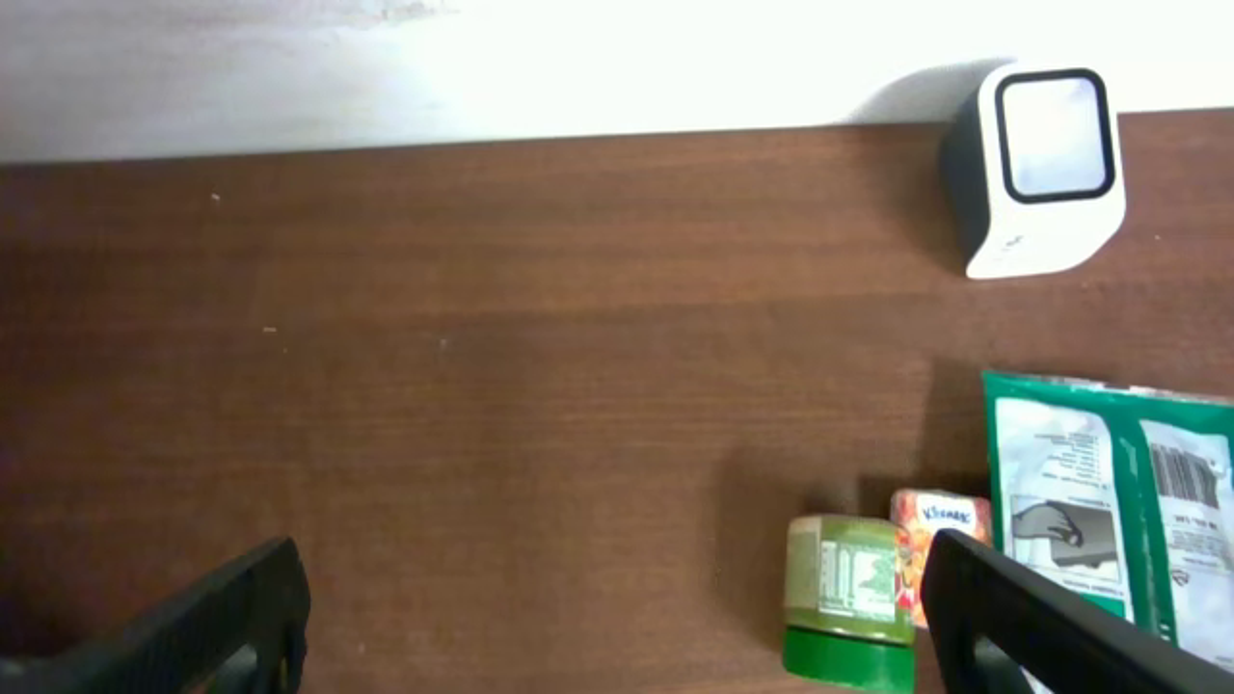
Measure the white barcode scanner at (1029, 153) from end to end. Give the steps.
True size ≈ 14.2 cm
Edge pixels: (1019, 63), (1043, 272)
Size in the image = √((1043 - 1019)² + (272 - 63)²) = 210 px
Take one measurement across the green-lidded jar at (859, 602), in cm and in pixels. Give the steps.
True size ≈ 6.0 cm
Edge pixels: (785, 601), (906, 604)
Size in the image = √((906 - 785)² + (604 - 601)²) = 121 px
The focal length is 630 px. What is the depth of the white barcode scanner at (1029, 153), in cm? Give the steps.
Depth = focal length × true size / size in the image = 630 × 14.2 / 210 = 42.6 cm
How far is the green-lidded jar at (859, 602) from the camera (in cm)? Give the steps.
Depth = focal length × true size / size in the image = 630 × 6.0 / 121 = 31.2 cm
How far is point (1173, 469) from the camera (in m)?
0.356
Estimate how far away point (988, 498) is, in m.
0.399
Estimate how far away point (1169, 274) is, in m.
0.451
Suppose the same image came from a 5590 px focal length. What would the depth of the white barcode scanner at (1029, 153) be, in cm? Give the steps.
Depth = focal length × true size / size in the image = 5590 × 14.2 / 210 = 378.0 cm
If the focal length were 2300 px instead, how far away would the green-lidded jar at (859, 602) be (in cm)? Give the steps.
Depth = focal length × true size / size in the image = 2300 × 6.0 / 121 = 114.0 cm
